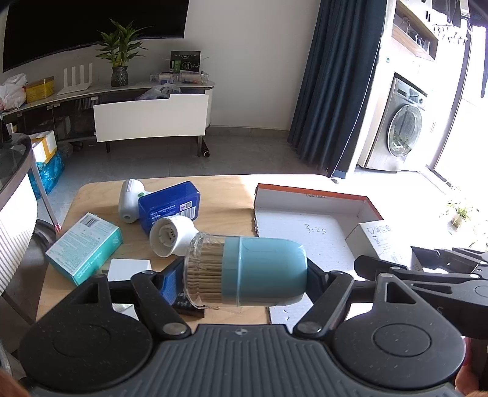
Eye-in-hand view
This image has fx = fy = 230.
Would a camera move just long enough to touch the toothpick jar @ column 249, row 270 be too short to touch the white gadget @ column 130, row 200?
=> yes
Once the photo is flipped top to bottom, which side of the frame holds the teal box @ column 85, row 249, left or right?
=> left
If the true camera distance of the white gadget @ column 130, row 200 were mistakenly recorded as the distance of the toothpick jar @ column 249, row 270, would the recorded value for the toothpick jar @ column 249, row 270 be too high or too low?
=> too high
